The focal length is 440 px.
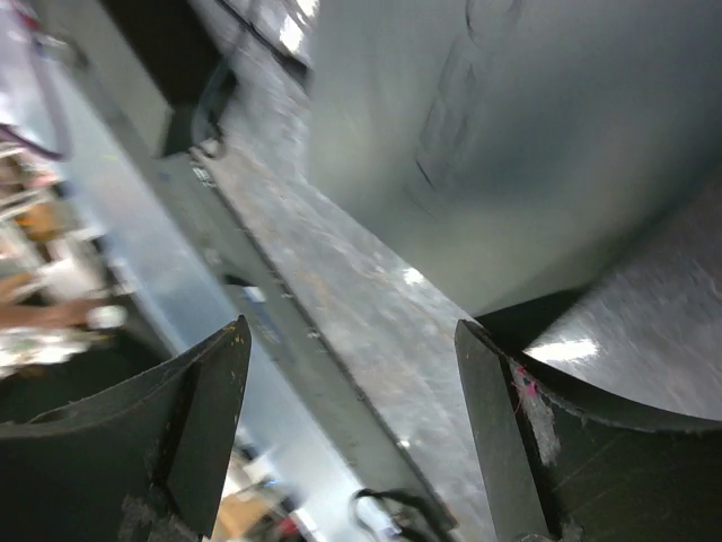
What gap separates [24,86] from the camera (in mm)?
537

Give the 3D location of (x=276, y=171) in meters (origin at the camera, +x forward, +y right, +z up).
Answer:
(0.226, -0.042, 0.052)

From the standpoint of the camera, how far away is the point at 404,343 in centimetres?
22.7

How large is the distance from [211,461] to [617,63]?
12.1 centimetres

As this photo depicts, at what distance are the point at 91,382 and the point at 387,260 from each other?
2.848 ft

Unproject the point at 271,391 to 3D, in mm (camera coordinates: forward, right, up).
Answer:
(451, -90, -122)

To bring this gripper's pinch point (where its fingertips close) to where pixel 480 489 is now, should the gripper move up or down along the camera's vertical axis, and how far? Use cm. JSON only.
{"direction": "down", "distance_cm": 10.4}

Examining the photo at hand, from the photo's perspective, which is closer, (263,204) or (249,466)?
(263,204)

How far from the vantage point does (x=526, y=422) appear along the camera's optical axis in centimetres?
9.0

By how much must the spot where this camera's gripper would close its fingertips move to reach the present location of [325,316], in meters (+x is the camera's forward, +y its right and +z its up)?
(0.129, -0.019, -0.007)

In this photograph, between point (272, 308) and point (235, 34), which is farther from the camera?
point (272, 308)

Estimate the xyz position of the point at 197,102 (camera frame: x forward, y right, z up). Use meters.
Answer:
(0.201, -0.074, 0.078)

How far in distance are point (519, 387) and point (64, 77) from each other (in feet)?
1.54

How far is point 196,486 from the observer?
0.326ft

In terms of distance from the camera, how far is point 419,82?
0.352 feet

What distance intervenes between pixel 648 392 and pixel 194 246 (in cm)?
33.9

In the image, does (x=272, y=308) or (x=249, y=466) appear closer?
(x=272, y=308)

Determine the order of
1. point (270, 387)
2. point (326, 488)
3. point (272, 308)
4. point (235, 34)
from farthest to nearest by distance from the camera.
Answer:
point (326, 488) > point (270, 387) > point (272, 308) > point (235, 34)

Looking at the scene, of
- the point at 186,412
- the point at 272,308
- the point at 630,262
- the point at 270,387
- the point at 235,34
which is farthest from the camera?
the point at 270,387

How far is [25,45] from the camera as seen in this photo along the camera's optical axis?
43.4 centimetres

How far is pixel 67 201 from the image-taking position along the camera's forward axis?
726 millimetres

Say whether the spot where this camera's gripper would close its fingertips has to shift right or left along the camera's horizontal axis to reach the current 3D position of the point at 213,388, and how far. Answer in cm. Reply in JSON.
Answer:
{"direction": "left", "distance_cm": 3.4}

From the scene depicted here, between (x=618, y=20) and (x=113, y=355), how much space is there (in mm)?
1006

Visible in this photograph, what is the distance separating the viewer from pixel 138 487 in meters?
0.07

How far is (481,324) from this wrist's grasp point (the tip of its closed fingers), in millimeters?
44

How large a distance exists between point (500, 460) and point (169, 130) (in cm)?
19.7

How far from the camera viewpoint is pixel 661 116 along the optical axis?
0.254 feet
